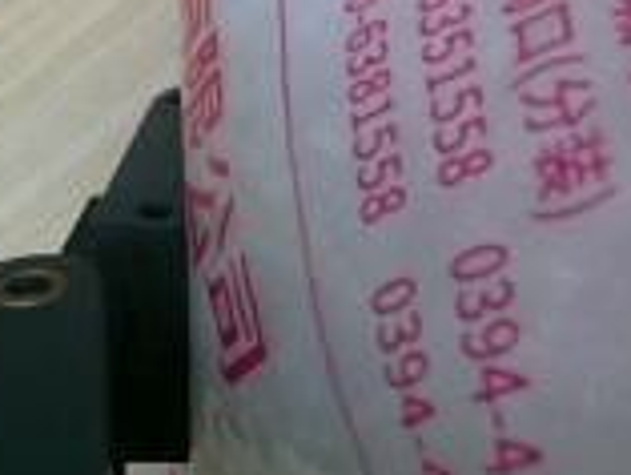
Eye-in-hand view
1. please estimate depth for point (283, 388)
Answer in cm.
Around 6.6 centimeters
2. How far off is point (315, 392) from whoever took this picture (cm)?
Around 6.3 centimeters
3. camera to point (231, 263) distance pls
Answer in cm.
Around 7.1 centimeters
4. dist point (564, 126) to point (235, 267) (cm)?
Around 3.0 centimeters
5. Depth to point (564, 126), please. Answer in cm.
Around 5.2 centimeters
